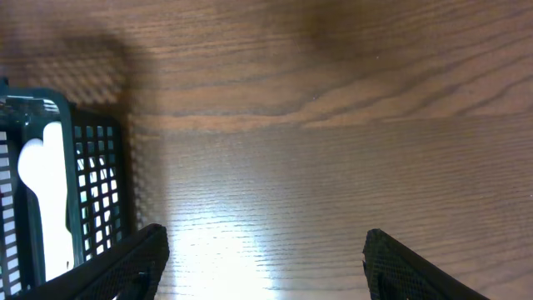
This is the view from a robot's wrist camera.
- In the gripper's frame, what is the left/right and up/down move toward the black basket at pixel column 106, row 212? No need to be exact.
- left 14 centimeters and down 7 centimeters
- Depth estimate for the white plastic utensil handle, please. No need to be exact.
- ~26 centimeters
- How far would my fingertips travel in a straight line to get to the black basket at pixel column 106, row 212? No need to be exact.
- ~19 centimeters
